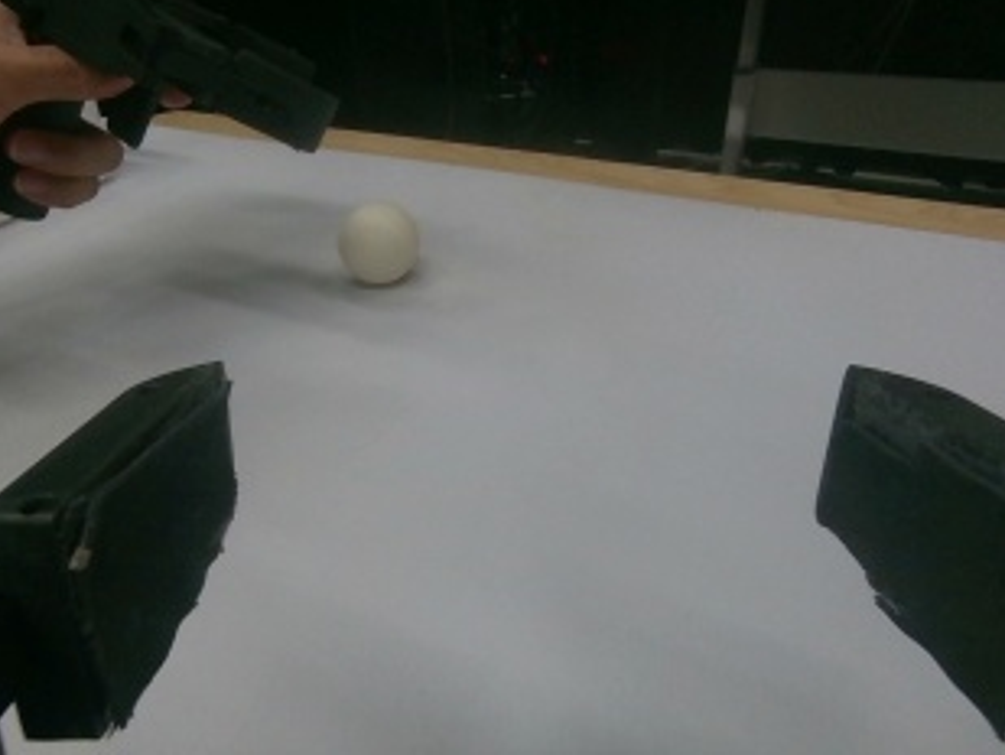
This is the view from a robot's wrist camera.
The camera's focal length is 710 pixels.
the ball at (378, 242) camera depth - 32.7 cm
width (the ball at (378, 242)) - 3.7 cm
